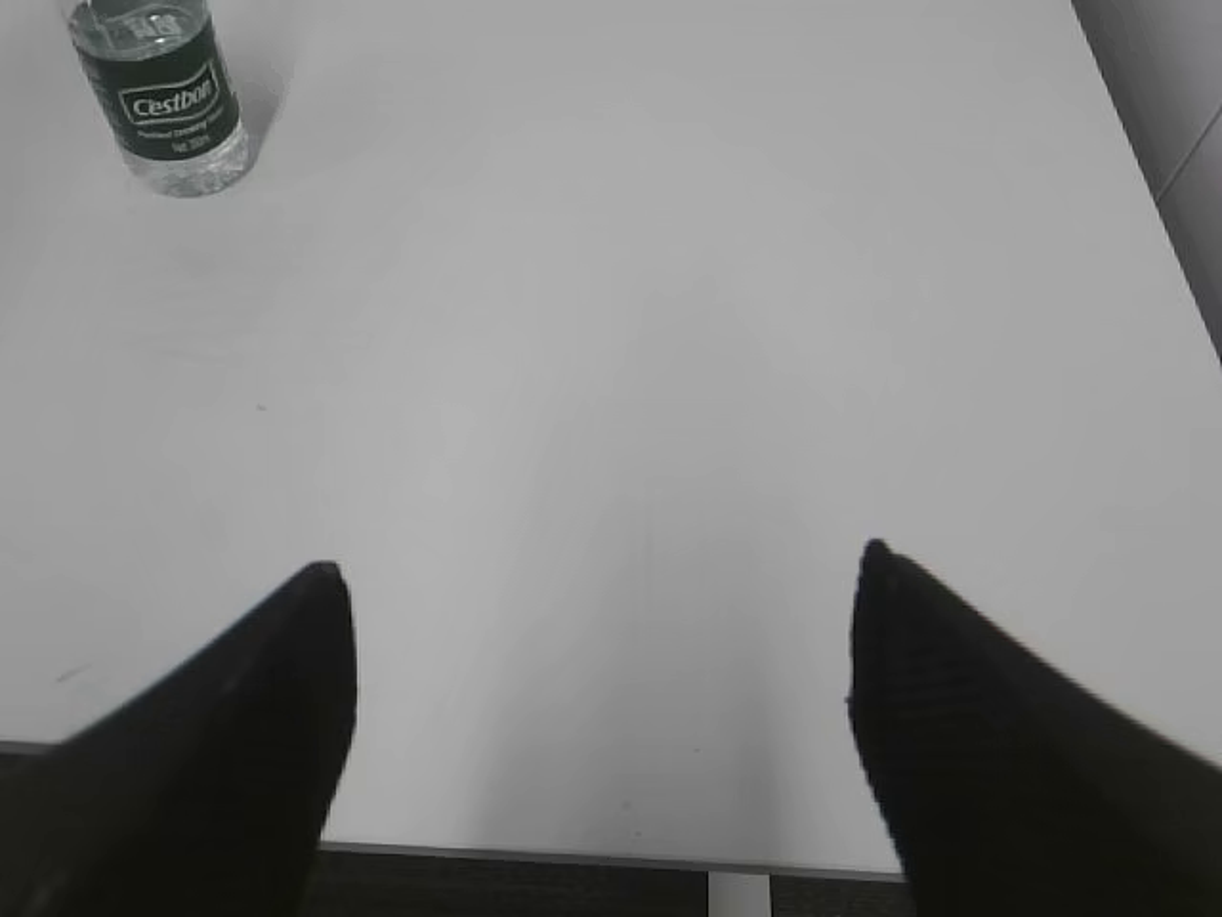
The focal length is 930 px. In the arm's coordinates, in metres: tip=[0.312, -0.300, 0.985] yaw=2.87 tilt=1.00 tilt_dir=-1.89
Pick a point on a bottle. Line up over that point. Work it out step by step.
Bottle: at (157, 90)
Where the gripper would land: (550, 865)
Offset right in the picture ≈ -0.173 m
Offset up in the picture ≈ 0.296 m
Picture right, in the arm's axes = (cos(yaw), sin(yaw)) = (cos(2.87), sin(2.87)) = (-0.963, 0.268)
Picture up, in the arm's axes = (-sin(yaw), cos(yaw)) = (-0.268, -0.963)
Move = offset right * picture right + offset up * picture up = -0.173 * (-0.963, 0.268) + 0.296 * (-0.268, -0.963) = (0.087, -0.331) m
New position = tip + move = (0.312, -0.300) + (0.087, -0.331) = (0.399, -0.631) m
Distance to move = sqrt(0.087^2 + (-0.331)^2) = 0.342 m
Lined up already (within 0.02 m)? 0.342 >= 0.02, so no
